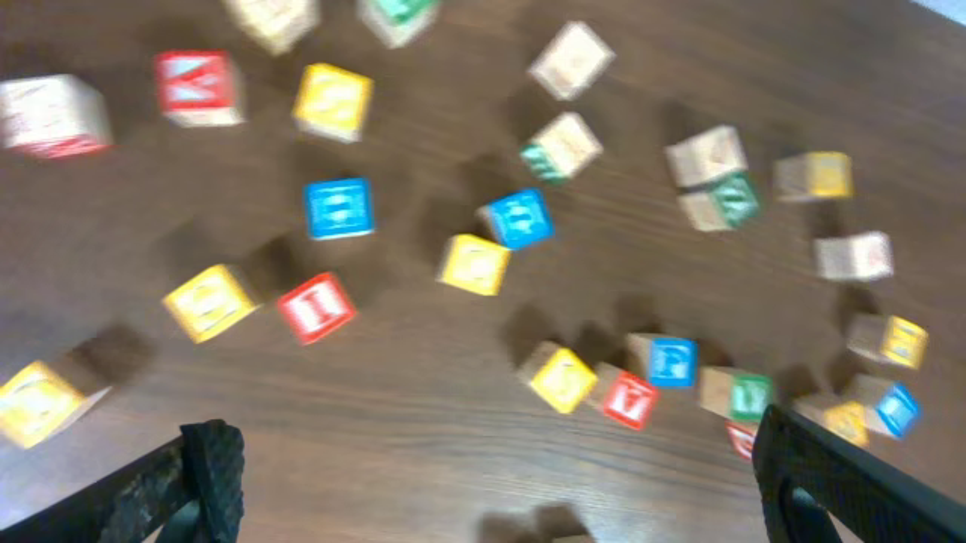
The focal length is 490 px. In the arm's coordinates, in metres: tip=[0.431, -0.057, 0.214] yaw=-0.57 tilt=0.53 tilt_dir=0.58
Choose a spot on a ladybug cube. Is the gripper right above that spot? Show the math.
Ladybug cube: at (52, 107)
Spot straight below the gripper: (400, 332)
Error right in the picture ≈ -0.175 m
Error up in the picture ≈ 0.116 m
Picture right, in the arm's axes = (cos(yaw), sin(yaw)) = (cos(-0.57), sin(-0.57)) = (0.842, -0.540)
Picture up, in the arm's axes = (-sin(yaw), cos(yaw)) = (0.540, 0.842)
Move = error right × picture right + error up × picture up = -0.175 × (0.842, -0.540) + 0.116 × (0.540, 0.842) = (-0.085, 0.192) m
Goal = tip + move = (0.431, -0.057) + (-0.085, 0.192) = (0.346, 0.135) m
Distance to move = √((-0.085)² + 0.192²) = 0.210 m
Lined up (within 0.02 m)? 0.210 ≥ 0.02, so no
